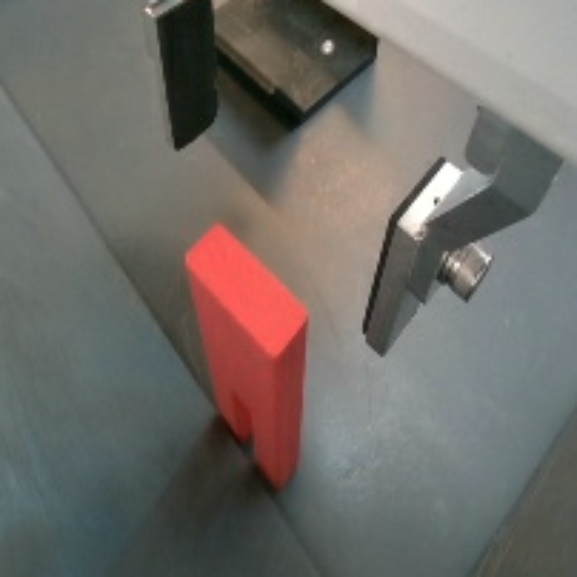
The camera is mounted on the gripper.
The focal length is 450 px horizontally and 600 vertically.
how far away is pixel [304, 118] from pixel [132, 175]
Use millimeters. 121 mm
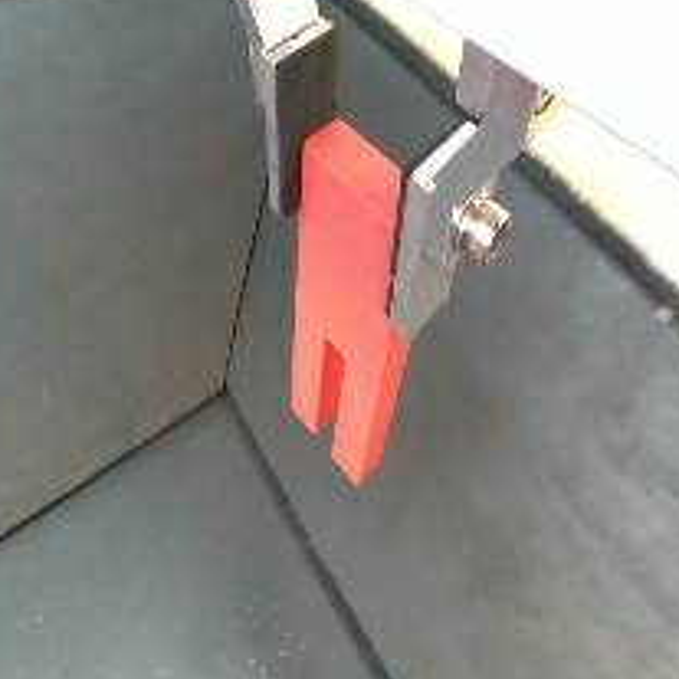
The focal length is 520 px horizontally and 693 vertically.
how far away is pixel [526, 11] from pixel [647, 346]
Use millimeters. 215 mm
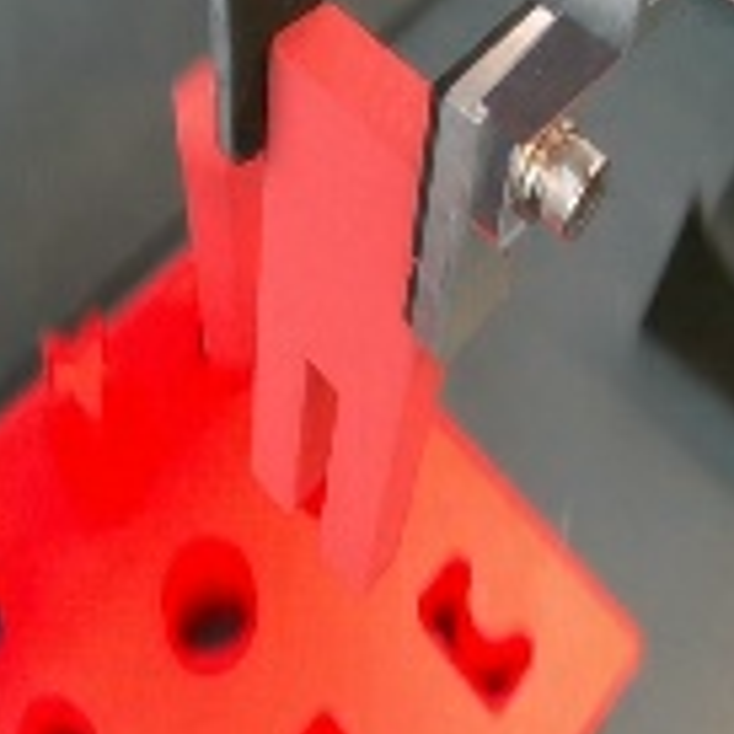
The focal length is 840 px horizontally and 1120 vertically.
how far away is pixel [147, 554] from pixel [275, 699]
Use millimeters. 67 mm
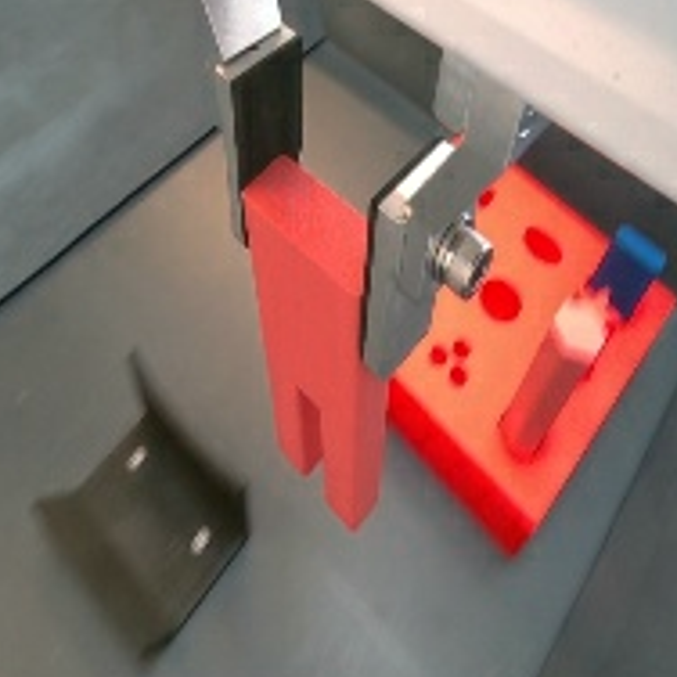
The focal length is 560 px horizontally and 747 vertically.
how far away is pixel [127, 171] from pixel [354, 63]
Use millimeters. 297 mm
